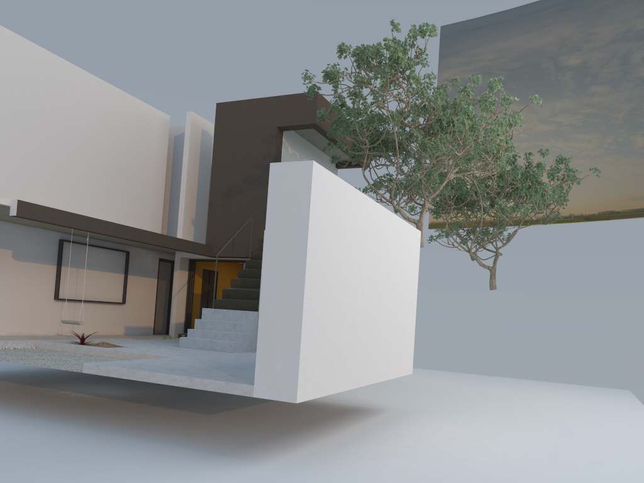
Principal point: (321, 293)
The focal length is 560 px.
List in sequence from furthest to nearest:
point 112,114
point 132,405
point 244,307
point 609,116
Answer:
point 609,116 → point 112,114 → point 244,307 → point 132,405

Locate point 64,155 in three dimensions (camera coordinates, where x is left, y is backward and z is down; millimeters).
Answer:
(5462, -11777, -2947)

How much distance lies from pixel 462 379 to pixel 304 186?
1118cm

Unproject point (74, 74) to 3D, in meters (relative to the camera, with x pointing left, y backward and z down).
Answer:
(5.31, -11.91, -4.71)

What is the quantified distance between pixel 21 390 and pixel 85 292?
407 cm

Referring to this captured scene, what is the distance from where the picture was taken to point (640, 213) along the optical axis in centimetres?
1868

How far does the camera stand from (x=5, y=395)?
8190 mm

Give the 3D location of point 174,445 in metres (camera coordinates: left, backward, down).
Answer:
(1.58, -5.95, 1.62)

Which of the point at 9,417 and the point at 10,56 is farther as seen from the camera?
the point at 10,56

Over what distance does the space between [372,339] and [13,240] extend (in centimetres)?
772

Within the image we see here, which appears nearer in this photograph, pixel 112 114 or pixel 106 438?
pixel 106 438

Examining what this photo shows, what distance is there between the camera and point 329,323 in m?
5.96

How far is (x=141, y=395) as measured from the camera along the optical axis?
906 cm

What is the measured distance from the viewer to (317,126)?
495 inches

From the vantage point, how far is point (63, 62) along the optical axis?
38.2 feet

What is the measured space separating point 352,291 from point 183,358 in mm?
2828

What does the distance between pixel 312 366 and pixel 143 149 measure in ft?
33.8

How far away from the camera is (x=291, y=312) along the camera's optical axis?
213 inches

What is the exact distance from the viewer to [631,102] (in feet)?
62.9

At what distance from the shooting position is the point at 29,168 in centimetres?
1105

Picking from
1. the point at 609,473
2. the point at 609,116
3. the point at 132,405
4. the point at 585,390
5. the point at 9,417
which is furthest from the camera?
the point at 609,116

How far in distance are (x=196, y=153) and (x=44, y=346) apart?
7.20m
